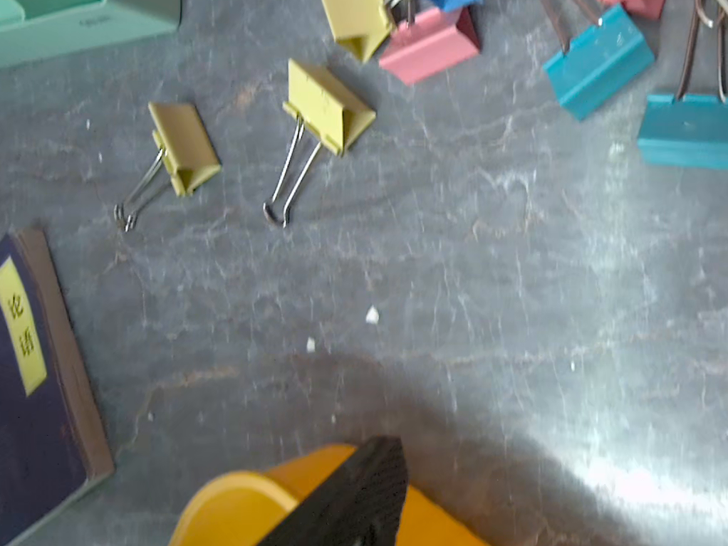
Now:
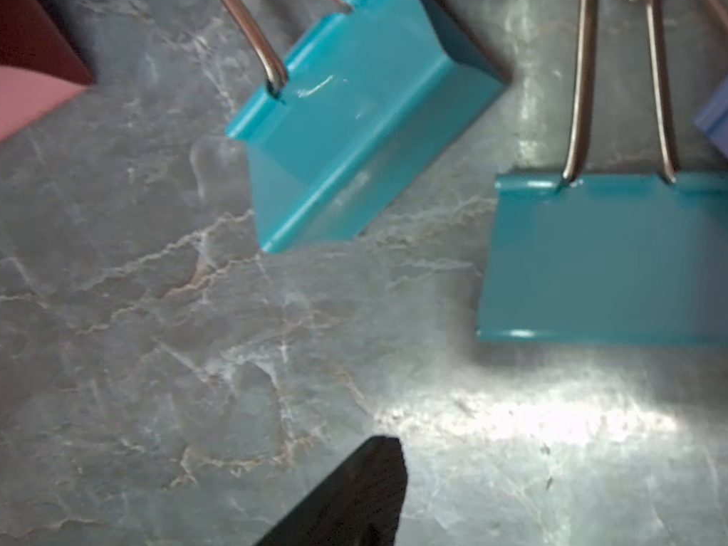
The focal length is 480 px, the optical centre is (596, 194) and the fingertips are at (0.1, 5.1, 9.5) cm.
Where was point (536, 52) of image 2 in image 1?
[669, 47]
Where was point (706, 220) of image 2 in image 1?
out of view
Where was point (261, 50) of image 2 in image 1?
[562, 38]
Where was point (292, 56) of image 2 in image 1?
[573, 41]
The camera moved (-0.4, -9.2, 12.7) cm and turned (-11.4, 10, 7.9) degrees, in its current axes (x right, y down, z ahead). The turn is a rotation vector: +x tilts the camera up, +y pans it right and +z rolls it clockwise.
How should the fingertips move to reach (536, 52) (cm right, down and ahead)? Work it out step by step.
Match in image 1: (669, 47)
Lens distortion: small, but non-square pixels can throw off triangulation
Depth by eye ~ 10.5 cm
Right of the camera ~ -1.3 cm
Down from the camera ~ -2.9 cm
From the fingertips = (right, down, depth) - fingertips = (-1.3, -2.9, 10.5) - (0.1, 5.1, 9.5) = (-1.4, -8.0, 1.0) cm
Would the fingertips close on that exact spot? no
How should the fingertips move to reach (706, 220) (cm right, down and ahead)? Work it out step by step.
Match in image 1: out of view, so can't triangulate
Depth by eye ~ 9.6 cm
Right of the camera = (x - centre x) * depth / focal length = (706 - 596) * 9.6 / 480 = 2.2 cm
Down from the camera = (y - centre y) * depth / focal length = (220 - 194) * 9.6 / 480 = 0.5 cm
From the fingertips = (right, down, depth) - fingertips = (2.2, 0.5, 9.6) - (0.1, 5.1, 9.5) = (2.1, -4.6, 0.1) cm
Would the fingertips close on that exact spot? no
